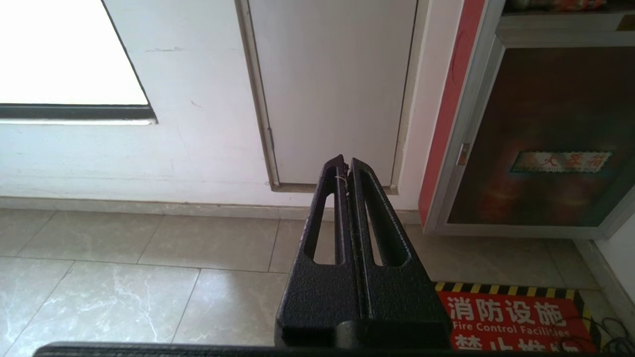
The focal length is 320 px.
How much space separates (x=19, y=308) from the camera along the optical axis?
4.313 feet

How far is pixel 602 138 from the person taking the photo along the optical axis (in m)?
0.930

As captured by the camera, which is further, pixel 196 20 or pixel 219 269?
pixel 219 269

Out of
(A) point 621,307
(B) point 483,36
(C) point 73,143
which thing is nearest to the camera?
(B) point 483,36

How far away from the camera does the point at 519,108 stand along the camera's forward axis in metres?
0.889

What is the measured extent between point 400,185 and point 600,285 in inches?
33.54

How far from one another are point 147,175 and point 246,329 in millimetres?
841

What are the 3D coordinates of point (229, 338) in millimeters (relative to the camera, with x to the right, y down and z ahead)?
(-334, 588, 1178)

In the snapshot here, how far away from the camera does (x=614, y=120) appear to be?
88.8 centimetres

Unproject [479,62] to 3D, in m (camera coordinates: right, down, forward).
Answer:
(0.407, -0.299, 0.815)

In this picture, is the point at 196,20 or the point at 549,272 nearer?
the point at 196,20

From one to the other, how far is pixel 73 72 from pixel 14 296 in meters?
0.995

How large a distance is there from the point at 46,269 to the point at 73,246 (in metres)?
0.138

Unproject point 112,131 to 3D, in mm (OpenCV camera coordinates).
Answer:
(-868, -202, 1330)

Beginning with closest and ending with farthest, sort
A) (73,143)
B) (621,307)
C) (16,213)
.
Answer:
(621,307)
(73,143)
(16,213)

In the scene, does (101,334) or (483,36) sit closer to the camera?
(483,36)

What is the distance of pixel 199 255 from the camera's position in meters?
1.446

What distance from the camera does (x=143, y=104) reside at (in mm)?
1304

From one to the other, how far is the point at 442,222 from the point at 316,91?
2.252 ft

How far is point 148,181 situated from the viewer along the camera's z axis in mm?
1512

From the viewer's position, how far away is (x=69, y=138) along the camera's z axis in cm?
137.5

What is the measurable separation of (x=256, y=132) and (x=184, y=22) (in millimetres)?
437

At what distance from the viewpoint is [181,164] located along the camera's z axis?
1416 mm
